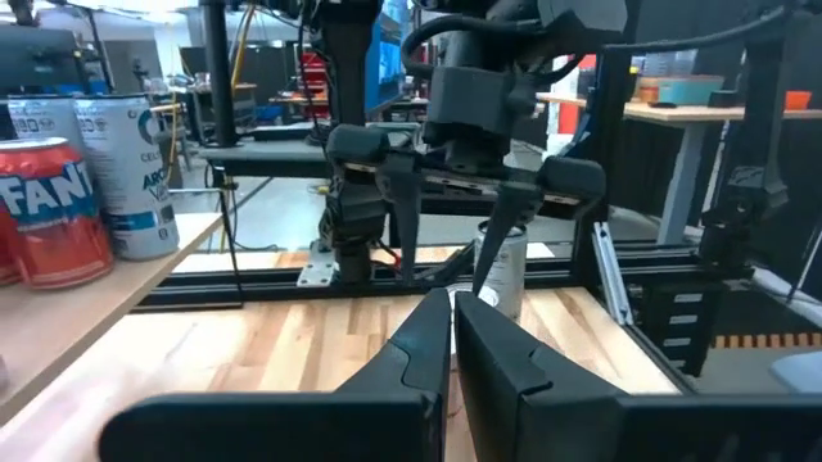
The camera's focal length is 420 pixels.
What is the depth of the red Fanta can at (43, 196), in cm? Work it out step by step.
True size: about 12.2 cm
Endpoints: (27, 139), (69, 285)
Size in the image = sqrt((69 - 27)^2 + (285 - 139)^2) = 152 px
Distance = focal length * true size / size in the image = 420 * 12.2 / 152 = 33.7 cm
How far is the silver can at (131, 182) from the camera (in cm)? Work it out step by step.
True size: about 15.2 cm
Endpoints: (111, 97), (150, 258)
Size in the image = sqrt((150 - 111)^2 + (258 - 97)^2) = 166 px
Distance = focal length * true size / size in the image = 420 * 15.2 / 166 = 38.5 cm
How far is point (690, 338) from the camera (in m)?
0.693
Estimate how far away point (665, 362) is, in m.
0.478
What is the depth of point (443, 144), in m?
0.277
